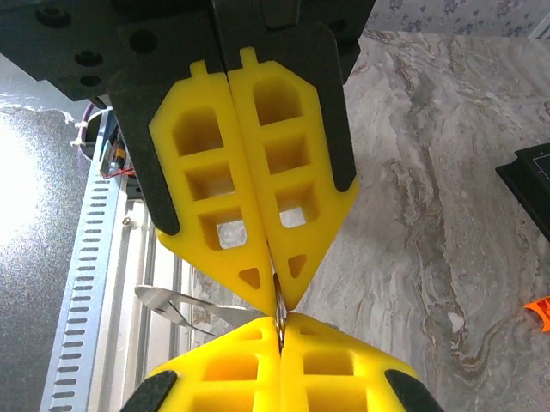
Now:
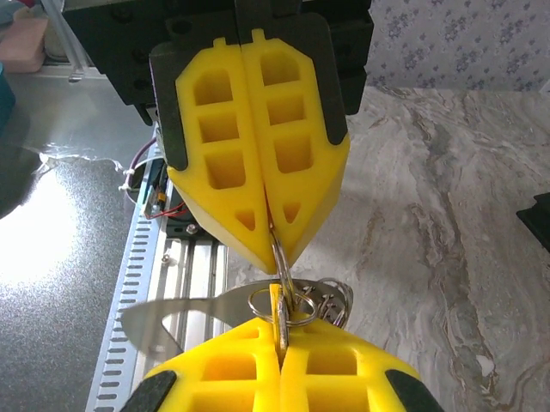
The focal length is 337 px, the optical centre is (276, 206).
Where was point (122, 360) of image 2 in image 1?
[83, 331]
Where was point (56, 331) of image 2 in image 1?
[7, 303]
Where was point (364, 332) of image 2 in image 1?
[339, 293]
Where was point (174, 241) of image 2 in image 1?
[135, 202]
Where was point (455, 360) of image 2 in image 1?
[427, 318]
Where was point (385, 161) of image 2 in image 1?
[365, 113]
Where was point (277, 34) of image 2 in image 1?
moved
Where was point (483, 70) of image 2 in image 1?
[472, 12]
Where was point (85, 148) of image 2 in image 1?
[28, 97]
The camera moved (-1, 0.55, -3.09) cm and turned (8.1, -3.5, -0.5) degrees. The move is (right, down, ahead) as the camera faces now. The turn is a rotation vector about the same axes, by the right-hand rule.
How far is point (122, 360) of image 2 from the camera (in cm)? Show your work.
Match in image 1: (83, 331)
Lens distortion: small
Corrected for the turn = (83, 331) rotated by (-8.1, 3.5, 0.5) degrees = (97, 381)
Shift in x = 97 - 122 = -25 px
Pixels from centre = 97 - 276 = -179 px
Depth = (focal length * move right - pixels from centre * move ahead) / shift = (337 * (-1) - (-179) * (-3.09)) / (-25) = (-337 - 553.11) / (-25) = -890.11 / (-25) = 35.6 cm
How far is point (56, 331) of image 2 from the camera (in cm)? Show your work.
Match in image 1: (7, 303)
Lens distortion: small
Corrected for the turn = (7, 303) rotated by (-8.1, 3.5, 0.5) degrees = (26, 349)
Shift in x = 26 - 56 = -30 px
Pixels from centre = 26 - 276 = -250 px
Depth = (focal length * move right - pixels from centre * move ahead) / shift = (337 * (-1) - (-250) * (-3.09)) / (-30) = (-337 - 772.5) / (-30) = -1109.5 / (-30) = 37.0 cm
